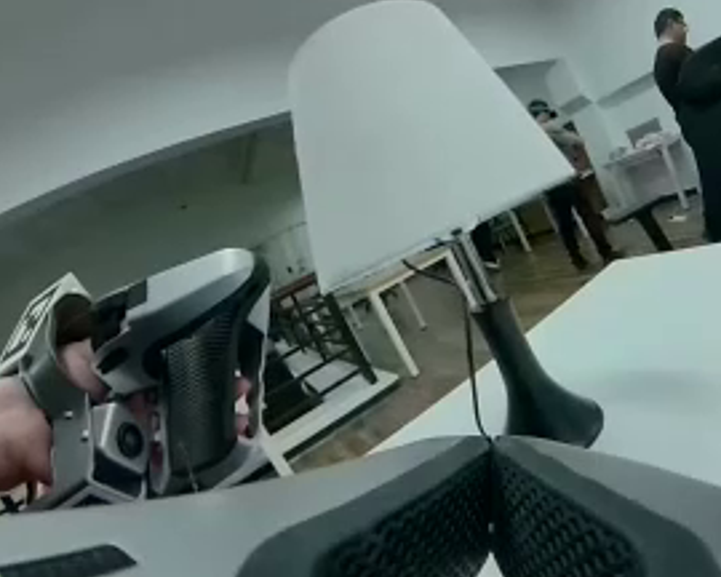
Which is farther from the spot the photo was taken from, the lamp seen at (412,148) or the point at (482,289)?
The point at (482,289)
Give me the range from the camera to the point at (236,436). I need it in cm.
22cm
distance from camera to the point at (257,199), in cm?
621cm
Depth estimate for the point at (588,225), please. I need it in cm.
288cm
hey which is further back, the point at (383,172) or the point at (546,81)
The point at (546,81)
Compute the depth of the point at (385,353) in camera coordinates. I need it in cm.
375cm
What distance separates the point at (588,225) from the lamp seen at (412,148), in cm?
321cm
